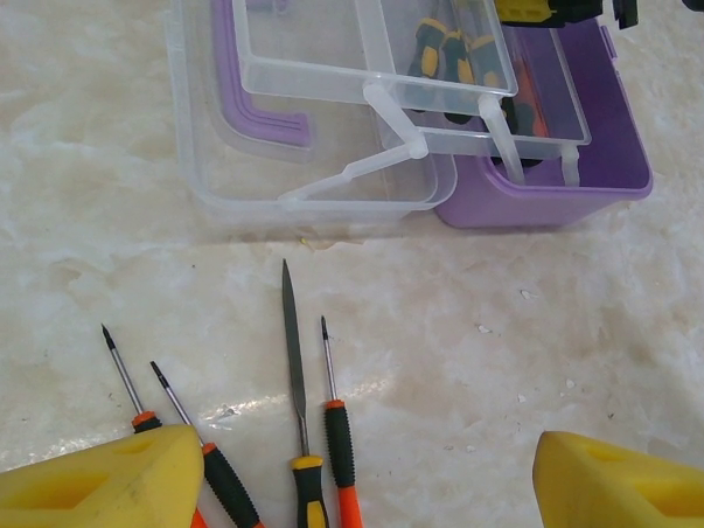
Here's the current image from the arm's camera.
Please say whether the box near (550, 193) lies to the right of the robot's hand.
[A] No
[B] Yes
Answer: B
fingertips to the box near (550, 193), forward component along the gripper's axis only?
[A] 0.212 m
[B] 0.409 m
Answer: A
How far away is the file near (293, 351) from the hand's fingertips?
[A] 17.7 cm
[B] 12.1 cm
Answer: A
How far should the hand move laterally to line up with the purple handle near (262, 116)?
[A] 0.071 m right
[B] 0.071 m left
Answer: B
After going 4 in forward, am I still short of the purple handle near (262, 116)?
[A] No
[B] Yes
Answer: B
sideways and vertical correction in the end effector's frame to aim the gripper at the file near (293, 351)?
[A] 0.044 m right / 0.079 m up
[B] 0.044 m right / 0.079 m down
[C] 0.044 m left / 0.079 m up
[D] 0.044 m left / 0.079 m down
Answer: D
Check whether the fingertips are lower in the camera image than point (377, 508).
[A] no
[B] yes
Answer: A
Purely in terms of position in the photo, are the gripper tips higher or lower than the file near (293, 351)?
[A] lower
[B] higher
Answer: A
